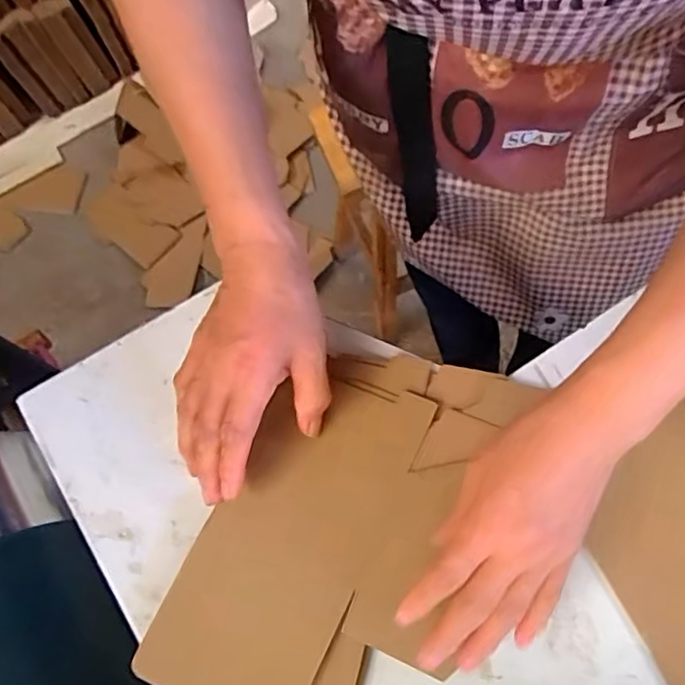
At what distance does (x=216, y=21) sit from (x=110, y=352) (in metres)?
0.239

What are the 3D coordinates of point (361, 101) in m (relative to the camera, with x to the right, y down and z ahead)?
(0.020, -0.187, 0.516)

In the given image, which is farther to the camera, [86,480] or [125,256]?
[125,256]

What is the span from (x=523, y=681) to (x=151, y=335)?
0.373m

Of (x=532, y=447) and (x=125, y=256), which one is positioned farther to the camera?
(x=125, y=256)

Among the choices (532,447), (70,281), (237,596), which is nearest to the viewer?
(532,447)

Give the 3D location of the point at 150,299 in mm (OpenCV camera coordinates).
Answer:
(-440, -81, 1484)

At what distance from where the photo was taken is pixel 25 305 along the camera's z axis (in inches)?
61.23

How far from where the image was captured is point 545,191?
1.800 feet

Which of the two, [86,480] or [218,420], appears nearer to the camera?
[218,420]

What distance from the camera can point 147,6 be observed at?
0.382 metres

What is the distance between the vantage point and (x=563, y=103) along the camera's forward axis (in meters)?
0.462

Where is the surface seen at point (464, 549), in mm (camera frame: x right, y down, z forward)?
(66, 113, 294)

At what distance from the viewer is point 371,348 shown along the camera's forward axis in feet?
1.448

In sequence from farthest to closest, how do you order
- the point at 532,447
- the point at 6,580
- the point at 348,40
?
the point at 348,40 > the point at 6,580 > the point at 532,447

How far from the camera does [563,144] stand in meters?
0.521

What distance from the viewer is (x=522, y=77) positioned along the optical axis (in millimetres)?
450

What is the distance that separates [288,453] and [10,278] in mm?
1414

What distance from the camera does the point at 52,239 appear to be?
1.624 metres

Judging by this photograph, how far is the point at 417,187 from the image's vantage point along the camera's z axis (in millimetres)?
572

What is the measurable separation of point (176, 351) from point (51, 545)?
17.0cm

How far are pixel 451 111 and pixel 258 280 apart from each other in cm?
22.5

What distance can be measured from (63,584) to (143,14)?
0.372m
